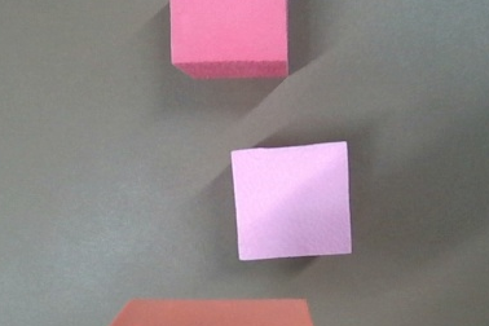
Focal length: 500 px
Query: To land on the light pink block at (291,199), should the deep pink block at (228,7) move up or down on screen?
Result: Down.
Query: Is the light pink block at (291,199) narrow enough relative to a 3 cm gripper opening? Write 1 for yes and 0 for no.
Result: 0
